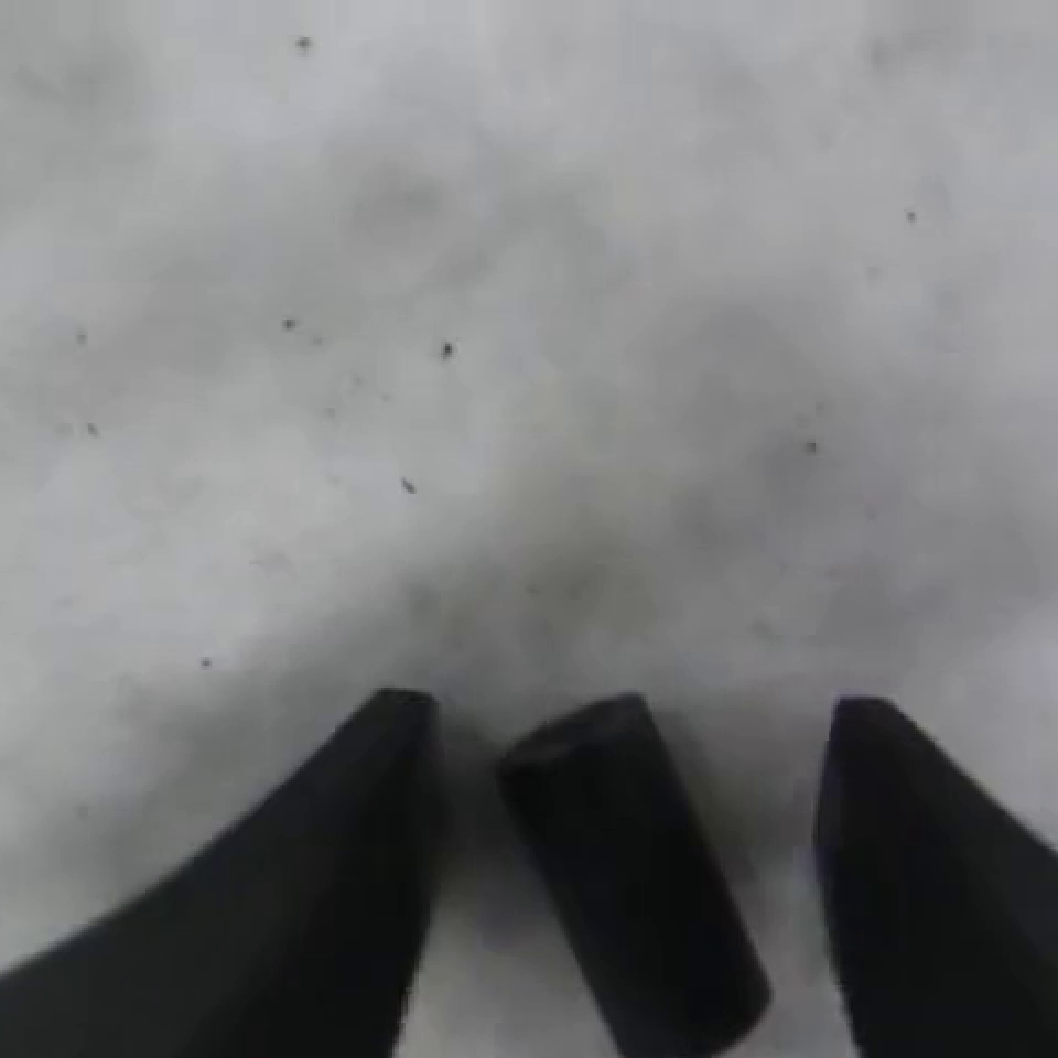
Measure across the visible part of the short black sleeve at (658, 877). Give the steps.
Real size ~ 1.8 cm
Edges: (560, 921), (713, 853)
Apparent size = sqrt((713 - 560)**2 + (921 - 853)**2) = 167 px
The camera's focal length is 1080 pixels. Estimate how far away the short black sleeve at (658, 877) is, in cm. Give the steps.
Distance from the camera = focal length * real size / apparent size = 1080 * 1.8 / 167 = 11.6 cm
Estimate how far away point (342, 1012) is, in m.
0.085
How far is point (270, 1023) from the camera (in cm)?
6.7
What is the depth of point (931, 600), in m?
0.136
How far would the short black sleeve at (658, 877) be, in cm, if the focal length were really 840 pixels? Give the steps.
Distance from the camera = focal length * real size / apparent size = 840 * 1.8 / 167 = 9.1 cm
